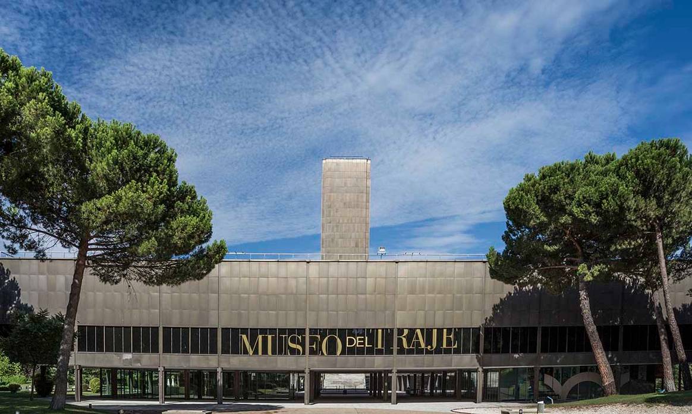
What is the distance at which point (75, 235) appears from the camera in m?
22.4

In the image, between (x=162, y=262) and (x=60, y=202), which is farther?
(x=162, y=262)

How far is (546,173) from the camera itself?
97.5 feet

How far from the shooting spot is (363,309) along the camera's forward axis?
36406 millimetres

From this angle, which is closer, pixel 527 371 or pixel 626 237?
pixel 626 237

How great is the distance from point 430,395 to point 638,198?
24553 millimetres

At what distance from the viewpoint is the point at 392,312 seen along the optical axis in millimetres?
36531

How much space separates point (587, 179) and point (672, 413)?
13190 mm

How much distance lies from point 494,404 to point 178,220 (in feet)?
94.8

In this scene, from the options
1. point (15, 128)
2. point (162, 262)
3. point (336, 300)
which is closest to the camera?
point (15, 128)

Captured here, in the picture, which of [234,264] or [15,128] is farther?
[234,264]

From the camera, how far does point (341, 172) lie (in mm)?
61000

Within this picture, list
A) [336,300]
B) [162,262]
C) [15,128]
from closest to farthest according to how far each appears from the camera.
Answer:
[15,128] < [162,262] < [336,300]

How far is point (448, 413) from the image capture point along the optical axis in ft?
105

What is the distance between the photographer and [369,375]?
45.1 metres

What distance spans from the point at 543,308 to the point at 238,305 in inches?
980

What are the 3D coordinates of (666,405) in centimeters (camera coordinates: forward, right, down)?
(2317, 1619, 1002)

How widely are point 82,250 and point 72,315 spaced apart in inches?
141

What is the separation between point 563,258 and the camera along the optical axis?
30.7 metres

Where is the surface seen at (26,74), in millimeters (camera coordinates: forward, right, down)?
(18312, -12749, -5289)

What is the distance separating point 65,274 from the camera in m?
36.6

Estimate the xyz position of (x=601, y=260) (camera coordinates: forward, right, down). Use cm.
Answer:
(2903, 1619, 338)

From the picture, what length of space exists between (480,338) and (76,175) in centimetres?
3067
